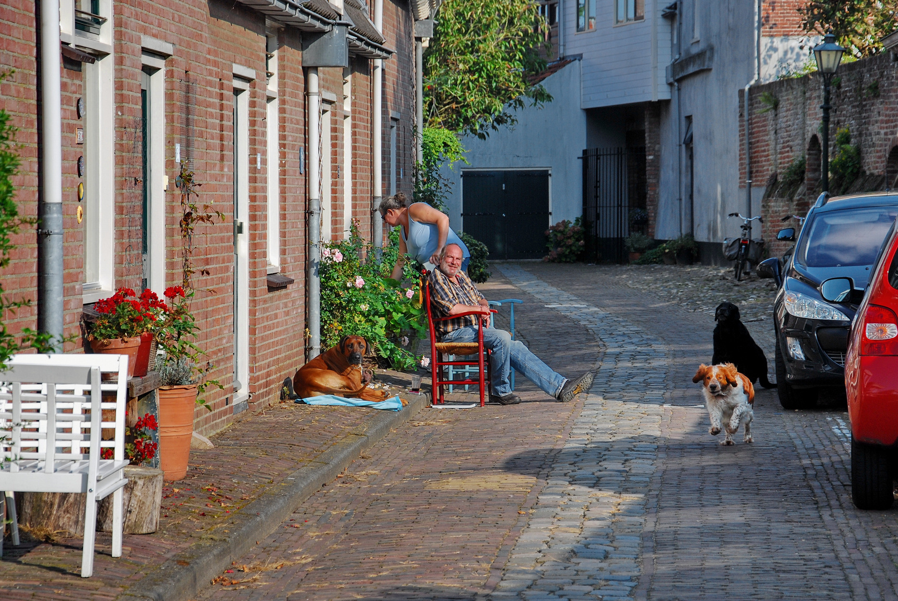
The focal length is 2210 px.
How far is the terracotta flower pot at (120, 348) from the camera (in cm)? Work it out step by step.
Opposite edges: (89, 341), (141, 341)
Real size ≈ 28.5 cm
Size in pixels = 141 − 89 = 52 px
Depth = focal length × real size / size in pixels = 2210 × 28.5 / 52 = 1211.2 cm
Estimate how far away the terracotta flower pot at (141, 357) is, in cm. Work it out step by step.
Opposite edges: (148, 332), (139, 376)
Real size ≈ 25.7 cm
Size in pixels = √((148 − 139)² + (376 − 332)²) = 45 px
Depth = focal length × real size / size in pixels = 2210 × 25.7 / 45 = 1262.2 cm
